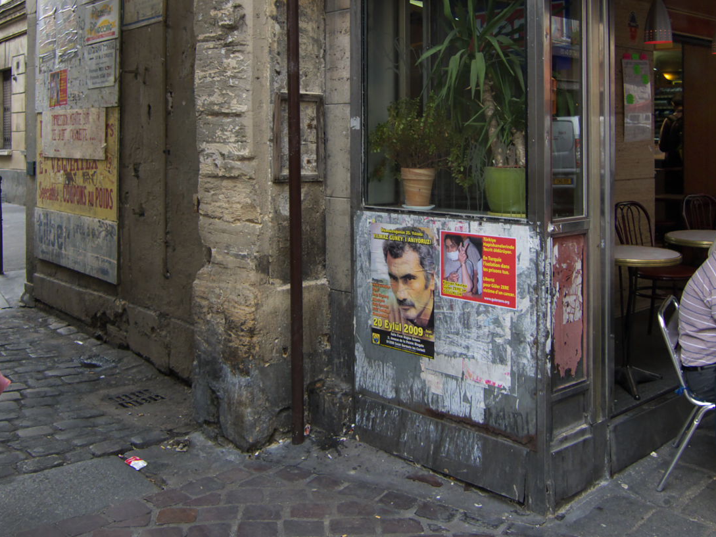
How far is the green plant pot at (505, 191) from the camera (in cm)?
393.2
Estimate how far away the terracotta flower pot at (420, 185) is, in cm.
432.4
